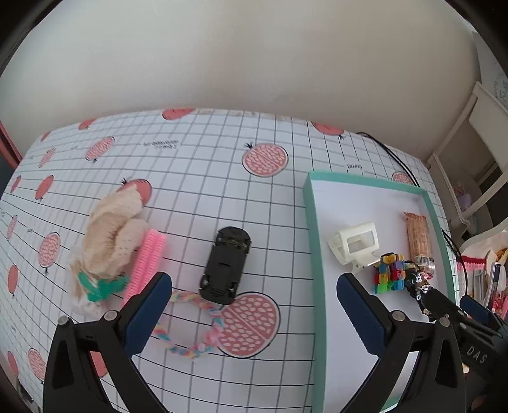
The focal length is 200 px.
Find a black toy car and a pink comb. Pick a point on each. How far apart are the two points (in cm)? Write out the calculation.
Black toy car: at (226, 265), depth ≈ 17.2 cm
Pink comb: at (147, 265), depth ≈ 16.5 cm
Offset across the image ≈ 7.8 cm
Depth offset = 17.2 - 16.5 = 0.7 cm
Distance = √(offset across the image² + depth offset²) = √(7.8² + 0.7²) = 7.8 cm
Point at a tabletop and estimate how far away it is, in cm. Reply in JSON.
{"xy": [197, 191], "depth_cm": 23.6}
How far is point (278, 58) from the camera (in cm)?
28.2
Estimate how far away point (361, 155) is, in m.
0.294
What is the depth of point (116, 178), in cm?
24.1
